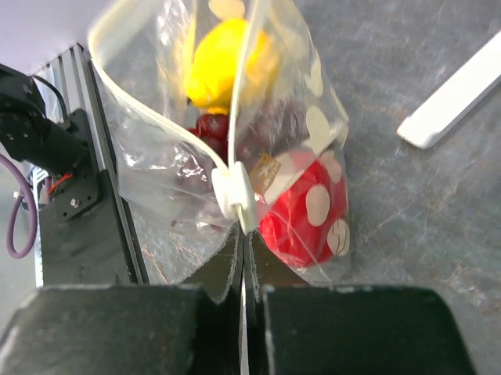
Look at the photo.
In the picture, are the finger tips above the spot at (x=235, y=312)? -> yes
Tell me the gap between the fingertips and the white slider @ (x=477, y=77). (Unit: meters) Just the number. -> 0.266
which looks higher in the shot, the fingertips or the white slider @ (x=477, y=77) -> the white slider @ (x=477, y=77)
